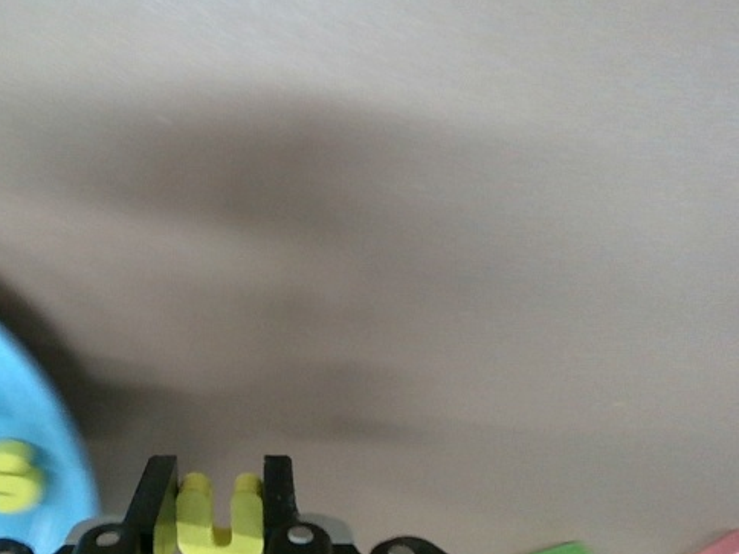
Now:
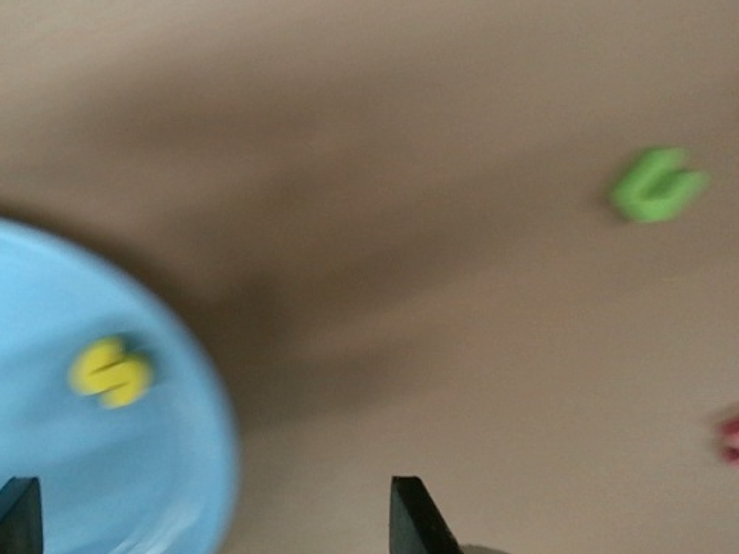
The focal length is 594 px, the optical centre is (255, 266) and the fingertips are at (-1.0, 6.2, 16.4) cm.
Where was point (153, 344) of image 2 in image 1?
[55, 466]
